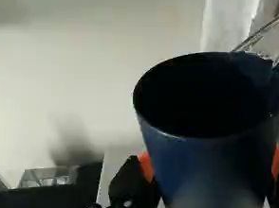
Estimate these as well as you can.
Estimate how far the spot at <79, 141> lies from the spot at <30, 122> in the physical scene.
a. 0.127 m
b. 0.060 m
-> a. 0.127 m
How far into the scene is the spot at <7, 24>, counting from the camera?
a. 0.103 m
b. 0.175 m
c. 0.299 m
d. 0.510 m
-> d. 0.510 m
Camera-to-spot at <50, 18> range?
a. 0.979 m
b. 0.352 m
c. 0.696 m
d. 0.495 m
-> d. 0.495 m
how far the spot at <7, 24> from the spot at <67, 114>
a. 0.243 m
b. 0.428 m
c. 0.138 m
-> a. 0.243 m
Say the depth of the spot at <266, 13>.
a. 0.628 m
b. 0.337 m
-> b. 0.337 m
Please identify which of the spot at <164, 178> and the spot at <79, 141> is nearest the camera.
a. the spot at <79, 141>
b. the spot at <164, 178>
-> b. the spot at <164, 178>
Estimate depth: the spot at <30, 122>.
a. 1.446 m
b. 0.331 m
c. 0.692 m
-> c. 0.692 m
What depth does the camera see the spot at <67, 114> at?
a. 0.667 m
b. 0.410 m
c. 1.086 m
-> a. 0.667 m
